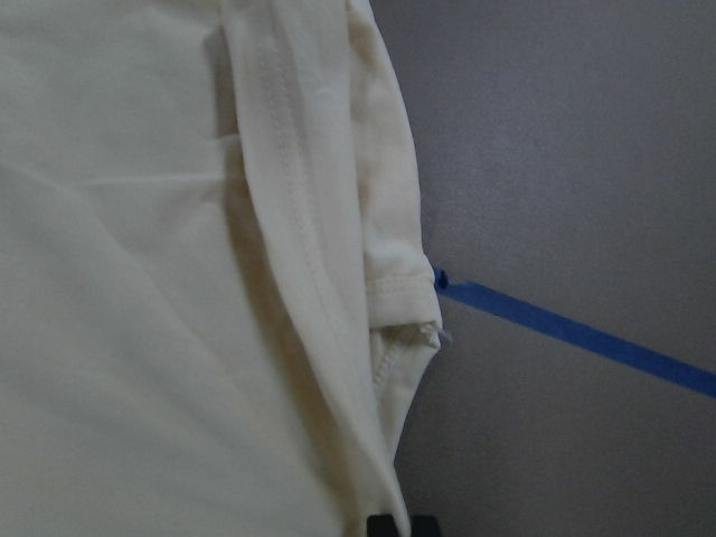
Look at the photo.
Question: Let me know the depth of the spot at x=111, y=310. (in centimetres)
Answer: It's roughly 17.3 centimetres from the lens.

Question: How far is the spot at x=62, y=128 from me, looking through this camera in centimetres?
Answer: The camera is 18.6 centimetres from the spot at x=62, y=128.

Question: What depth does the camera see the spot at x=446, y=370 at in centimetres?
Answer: About 19.8 centimetres from the camera.

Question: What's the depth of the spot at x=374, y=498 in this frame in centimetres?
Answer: That's 16.7 centimetres.

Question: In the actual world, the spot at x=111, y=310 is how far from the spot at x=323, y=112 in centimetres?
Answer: About 10.2 centimetres.

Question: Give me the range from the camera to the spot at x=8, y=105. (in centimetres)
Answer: 18.4 centimetres from the camera.

